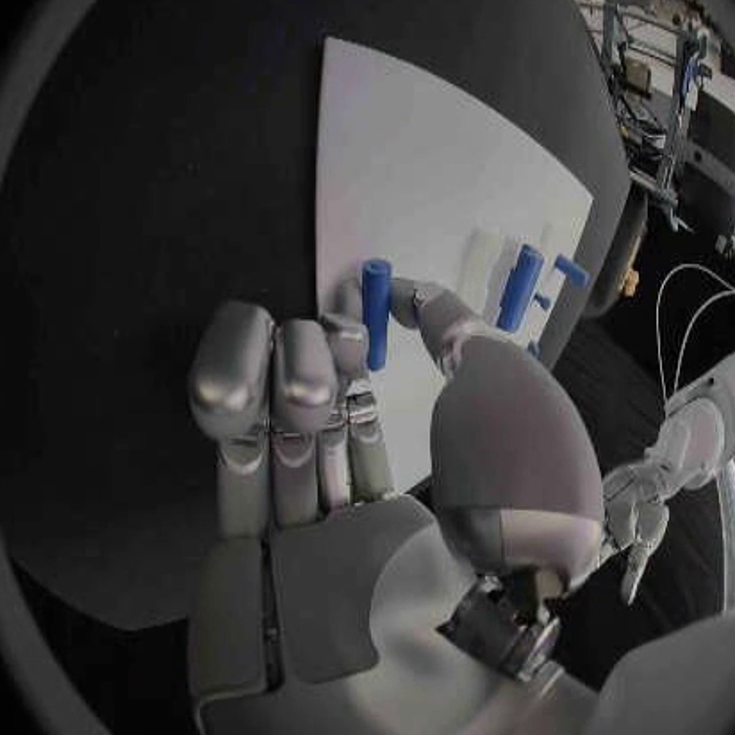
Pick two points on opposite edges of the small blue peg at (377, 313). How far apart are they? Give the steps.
True size ≈ 5.6 cm
Endpoints: (377, 259), (377, 371)
Size in pixels = 371 − 259 = 112 px
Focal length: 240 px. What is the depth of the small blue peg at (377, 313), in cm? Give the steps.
Depth = focal length × true size ÷ size in pixels = 240 × 5.6 ÷ 112 = 12.0 cm
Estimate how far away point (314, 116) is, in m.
0.076
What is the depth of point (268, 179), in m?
0.079
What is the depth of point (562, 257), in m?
0.233
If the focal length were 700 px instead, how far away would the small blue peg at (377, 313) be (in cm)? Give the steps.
Depth = focal length × true size ÷ size in pixels = 700 × 5.6 ÷ 112 = 35.0 cm
